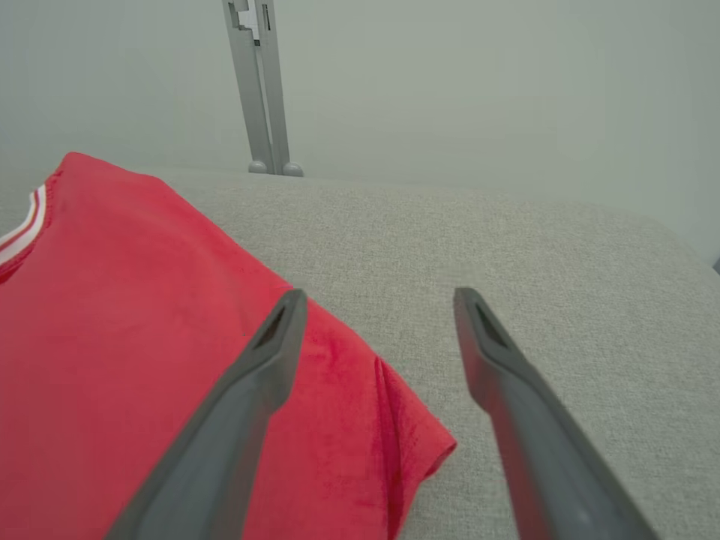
Which one is more in the foreground, the surface at column 426, row 484 or the surface at column 400, row 37? The surface at column 426, row 484.
What's the depth to the surface at column 82, row 463? Roughly is fine. ~16 cm.
Give an estimate of the distance between the surface at column 128, row 268 and the surface at column 6, row 269. Roughly is fine. ~12 cm.
depth of the surface at column 688, row 417
Roughly is fine. ~22 cm.
